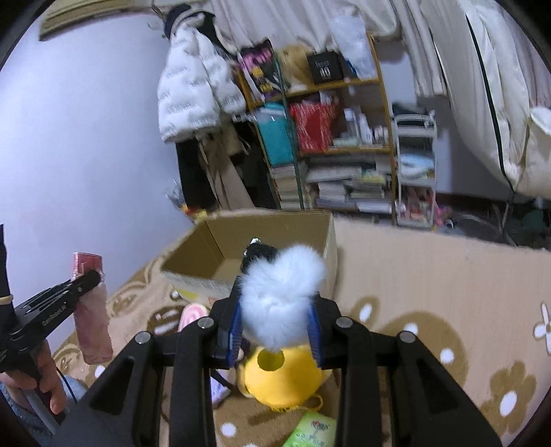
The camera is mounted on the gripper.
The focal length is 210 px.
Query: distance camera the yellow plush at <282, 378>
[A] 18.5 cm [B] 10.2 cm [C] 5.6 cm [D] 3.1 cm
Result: A
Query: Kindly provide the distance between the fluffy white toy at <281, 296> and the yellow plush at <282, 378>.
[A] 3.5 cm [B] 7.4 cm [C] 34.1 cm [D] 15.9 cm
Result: D
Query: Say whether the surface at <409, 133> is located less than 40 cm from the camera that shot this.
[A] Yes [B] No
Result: B
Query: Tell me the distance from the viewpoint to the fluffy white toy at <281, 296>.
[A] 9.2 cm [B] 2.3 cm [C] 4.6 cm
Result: A
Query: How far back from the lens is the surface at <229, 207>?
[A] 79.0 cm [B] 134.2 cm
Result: B
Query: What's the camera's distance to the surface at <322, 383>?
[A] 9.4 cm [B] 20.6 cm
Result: B
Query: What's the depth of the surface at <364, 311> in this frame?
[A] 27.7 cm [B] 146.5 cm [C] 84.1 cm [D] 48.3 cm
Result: A
